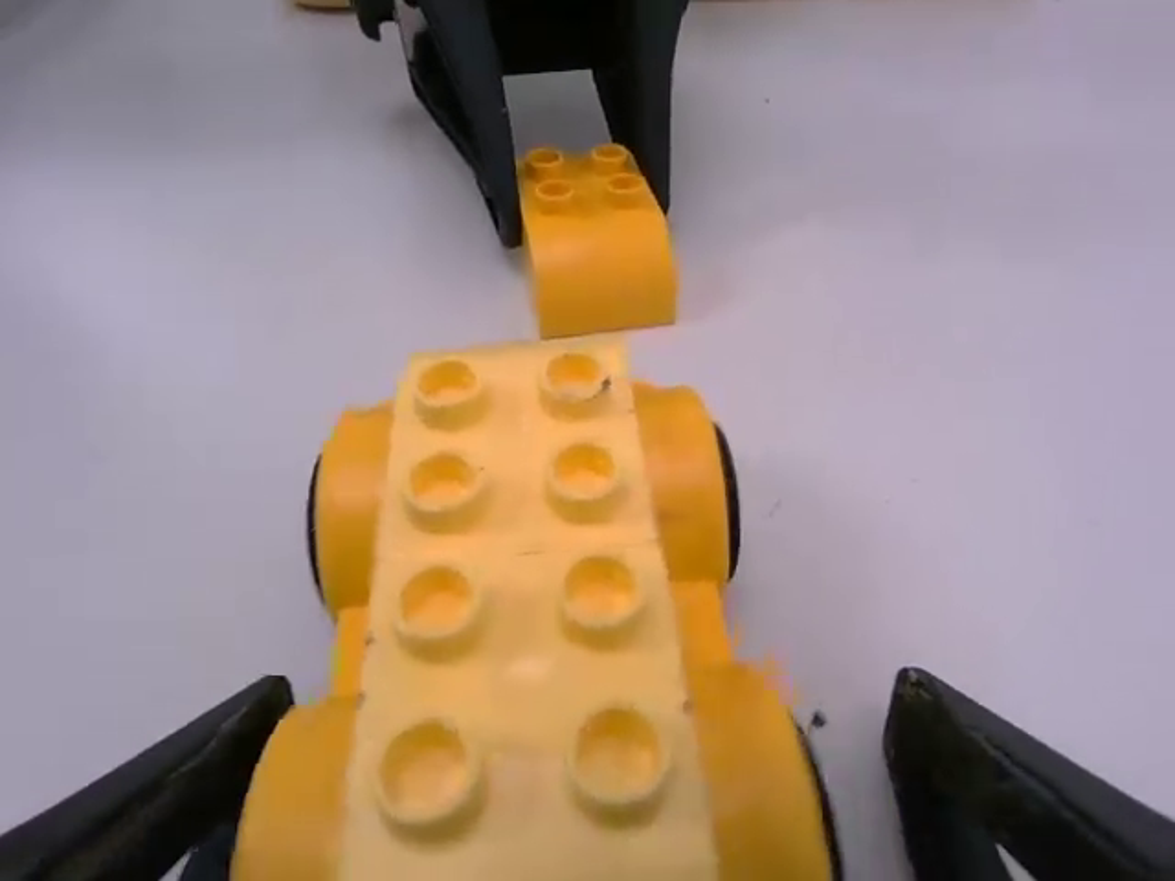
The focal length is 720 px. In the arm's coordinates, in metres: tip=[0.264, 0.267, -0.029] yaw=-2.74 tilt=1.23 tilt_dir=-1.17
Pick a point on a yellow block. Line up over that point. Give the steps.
Yellow block: pixel (524, 751)
Spot straight below the gripper: (594, 712)
Error right in the picture ≈ -0.006 m
Error up in the picture ≈ -0.017 m
Picture right, in the arm's axes = (cos(yaw), sin(yaw)) = (cos(-2.74), sin(-2.74)) = (-0.920, -0.391)
Picture up, in the arm's axes = (-sin(yaw), cos(yaw)) = (0.391, -0.920)
Move = error right × picture right + error up × picture up = -0.006 × (-0.920, -0.391) + (-0.017) × (0.391, -0.920) = (-0.001, 0.018) m
Target = tip + move = (0.264, 0.267) + (-0.001, 0.018) = (0.263, 0.285) m
Length of the move = √((-0.001)² + 0.018²) = 0.018 m
Lined up to begin with (within 0.02 m)? 0.018 < 0.02, so yes
